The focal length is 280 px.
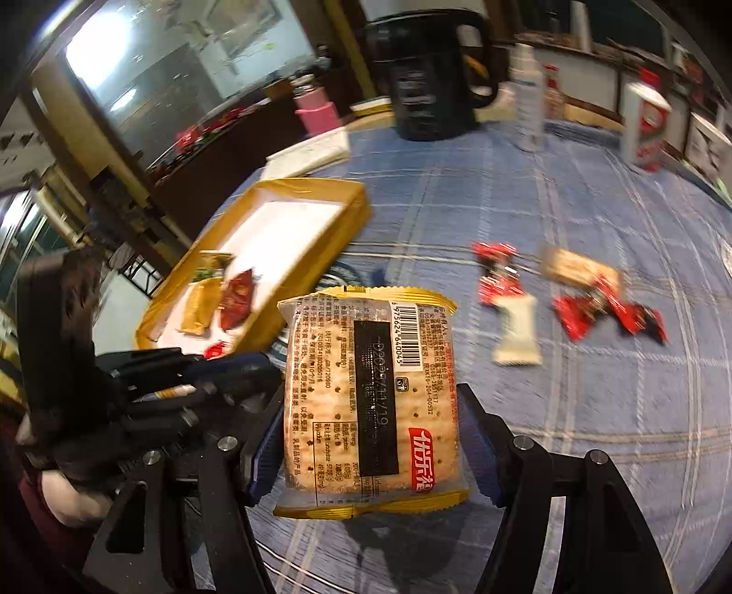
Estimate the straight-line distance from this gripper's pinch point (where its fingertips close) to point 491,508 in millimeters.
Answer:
122

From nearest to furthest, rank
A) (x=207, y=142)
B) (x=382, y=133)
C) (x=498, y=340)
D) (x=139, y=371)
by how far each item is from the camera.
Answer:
(x=139, y=371), (x=498, y=340), (x=382, y=133), (x=207, y=142)

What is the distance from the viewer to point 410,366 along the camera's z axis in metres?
0.108

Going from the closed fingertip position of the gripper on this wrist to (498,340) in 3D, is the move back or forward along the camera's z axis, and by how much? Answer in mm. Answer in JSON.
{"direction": "forward", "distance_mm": 76}

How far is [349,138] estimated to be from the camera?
507mm

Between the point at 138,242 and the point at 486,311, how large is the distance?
5.078 feet

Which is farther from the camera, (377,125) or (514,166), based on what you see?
(377,125)

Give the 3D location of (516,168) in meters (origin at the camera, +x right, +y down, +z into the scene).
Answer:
(0.196, -0.199, 0.312)

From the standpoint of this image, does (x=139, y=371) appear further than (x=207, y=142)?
No

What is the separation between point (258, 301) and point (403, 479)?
0.270 m

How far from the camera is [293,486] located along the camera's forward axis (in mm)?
81

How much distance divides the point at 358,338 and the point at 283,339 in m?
0.179

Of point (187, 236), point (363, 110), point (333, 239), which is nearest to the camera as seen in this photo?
point (333, 239)

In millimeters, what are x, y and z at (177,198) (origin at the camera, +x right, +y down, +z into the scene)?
(-938, -556, 1023)

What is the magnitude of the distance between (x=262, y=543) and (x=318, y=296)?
217 millimetres

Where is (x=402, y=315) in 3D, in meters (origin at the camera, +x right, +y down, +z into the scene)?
(0.012, 0.001, 0.117)

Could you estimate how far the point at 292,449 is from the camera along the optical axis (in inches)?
3.41

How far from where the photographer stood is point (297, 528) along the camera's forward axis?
0.166 meters

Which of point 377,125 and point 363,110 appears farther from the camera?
point 363,110

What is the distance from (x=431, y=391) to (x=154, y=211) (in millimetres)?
1515

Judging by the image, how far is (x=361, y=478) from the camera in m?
0.086

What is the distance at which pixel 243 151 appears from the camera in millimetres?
1126

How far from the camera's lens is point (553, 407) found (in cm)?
16.5

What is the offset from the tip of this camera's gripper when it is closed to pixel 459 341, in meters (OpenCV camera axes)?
(0.067, -0.015, 0.086)

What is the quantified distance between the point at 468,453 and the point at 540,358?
0.447ft

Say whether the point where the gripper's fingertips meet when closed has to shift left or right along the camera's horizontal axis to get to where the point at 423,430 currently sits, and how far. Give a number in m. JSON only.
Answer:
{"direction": "right", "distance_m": 0.018}

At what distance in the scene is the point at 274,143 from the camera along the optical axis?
121.1 cm
